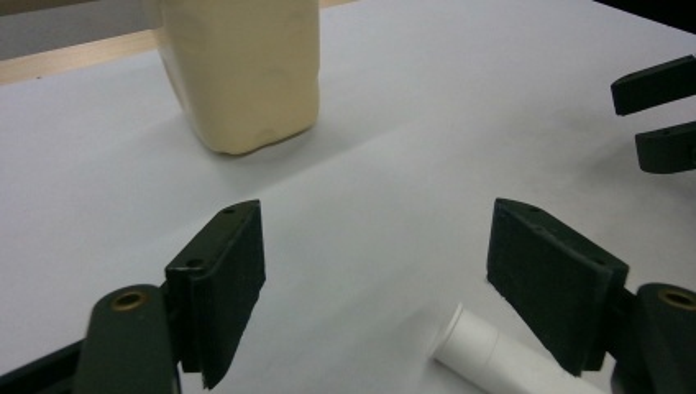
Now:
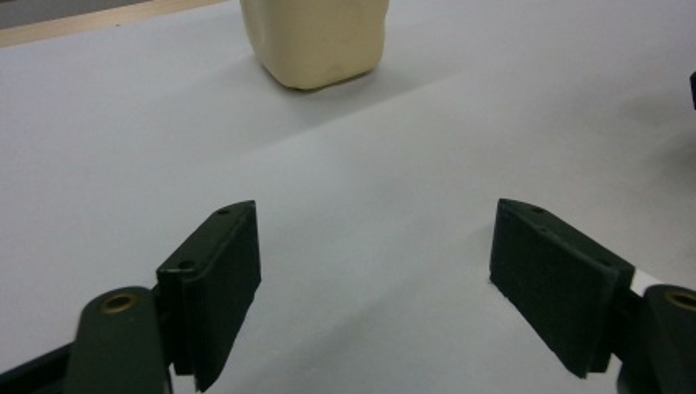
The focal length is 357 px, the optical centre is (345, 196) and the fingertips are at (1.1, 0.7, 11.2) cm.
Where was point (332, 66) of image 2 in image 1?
[263, 130]
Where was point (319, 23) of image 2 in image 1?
[242, 93]
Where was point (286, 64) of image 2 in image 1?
[213, 131]
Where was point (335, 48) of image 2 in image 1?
[264, 114]
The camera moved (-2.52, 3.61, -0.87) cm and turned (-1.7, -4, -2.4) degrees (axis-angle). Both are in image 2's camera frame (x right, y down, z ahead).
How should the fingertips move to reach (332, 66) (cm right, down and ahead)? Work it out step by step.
In image 1: (263, 130)
Lens distortion: small
With the camera's turn undone = (263, 130) rotated by (1.7, 4, 2.4) degrees = (291, 117)
Disparity in y = 117 − 66 = 51 px
Pixels from centre = 117 − 196 = -79 px
Depth = (focal length × move down − pixels from centre × move ahead) / disparity = (357 × 3.61 − (-79) × (-0.87)) / 51 = (1288.77 − 68.73) / 51 = 1220.04 / 51 = 23.9 cm
Right of the camera = (x − centre x) × depth / focal length = (332 − 345) × 23.9 / 357 = -0.9 cm
Down from the camera = (y − centre y) × depth / focal length = (66 − 196) × 23.9 / 357 = -8.7 cm
Offset = (right, down, depth) − fingertips = (-0.9, -8.7, 23.9) − (1.1, 0.7, 11.2) = (-2.0, -9.4, 12.7) cm
If I closed now, would that point be between the fingertips? no
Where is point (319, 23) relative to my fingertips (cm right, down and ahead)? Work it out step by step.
In image 1: (242, 93)
Lens distortion: small
With the camera's turn undone = (242, 93) rotated by (1.7, 4, 2.4) degrees = (272, 80)
Disparity in y = 80 − 23 = 57 px
Pixels from centre = 80 − 196 = -116 px
Depth = (focal length × move down − pixels from centre × move ahead) / disparity = (357 × 3.61 − (-116) × (-0.87)) / 57 = (1288.77 − 100.92) / 57 = 1187.85 / 57 = 20.8 cm
Right of the camera = (x − centre x) × depth / focal length = (319 − 345) × 20.8 / 357 = -1.5 cm
Down from the camera = (y − centre y) × depth / focal length = (23 − 196) × 20.8 / 357 = -10.1 cm
Offset = (right, down, depth) − fingertips = (-1.5, -10.1, 20.8) − (1.1, 0.7, 11.2) = (-2.6, -10.8, 9.6) cm
If I closed now, would that point be between the fingertips? no
